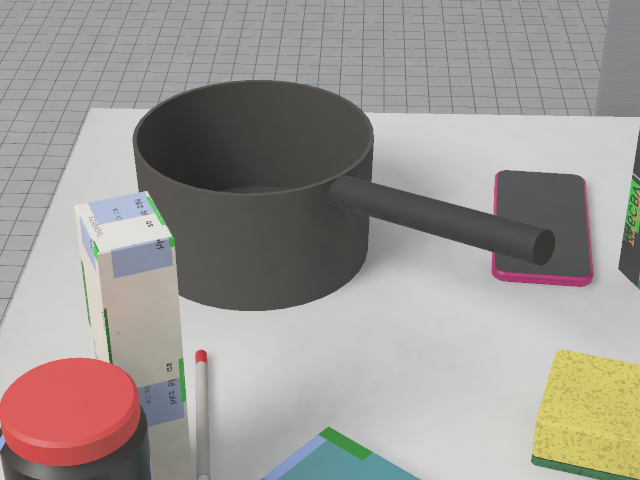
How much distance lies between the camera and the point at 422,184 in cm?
103.3

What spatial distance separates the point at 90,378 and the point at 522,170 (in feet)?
1.728

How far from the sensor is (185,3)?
3675 millimetres

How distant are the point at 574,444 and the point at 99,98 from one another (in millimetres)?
2575

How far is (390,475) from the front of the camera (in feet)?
2.342

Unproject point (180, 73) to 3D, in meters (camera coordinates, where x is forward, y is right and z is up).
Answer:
(3.294, -0.357, 0.427)

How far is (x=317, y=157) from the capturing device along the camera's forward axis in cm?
99.4

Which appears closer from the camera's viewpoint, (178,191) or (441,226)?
(441,226)

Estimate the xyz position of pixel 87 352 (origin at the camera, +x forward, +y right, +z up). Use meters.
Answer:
(0.852, -0.154, -0.075)

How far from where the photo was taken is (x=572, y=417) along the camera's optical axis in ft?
2.440

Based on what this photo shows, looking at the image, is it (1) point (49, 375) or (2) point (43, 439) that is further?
(1) point (49, 375)

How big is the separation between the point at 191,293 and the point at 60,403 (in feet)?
0.970

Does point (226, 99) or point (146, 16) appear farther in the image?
point (146, 16)

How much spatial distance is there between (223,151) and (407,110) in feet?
7.068

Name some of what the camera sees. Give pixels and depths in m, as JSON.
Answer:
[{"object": "jar", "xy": [74, 424], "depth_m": 0.592}, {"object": "box", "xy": [139, 316], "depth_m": 0.645}]

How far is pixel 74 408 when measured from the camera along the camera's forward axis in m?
0.602

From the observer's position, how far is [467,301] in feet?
2.950

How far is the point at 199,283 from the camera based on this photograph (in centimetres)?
88.7
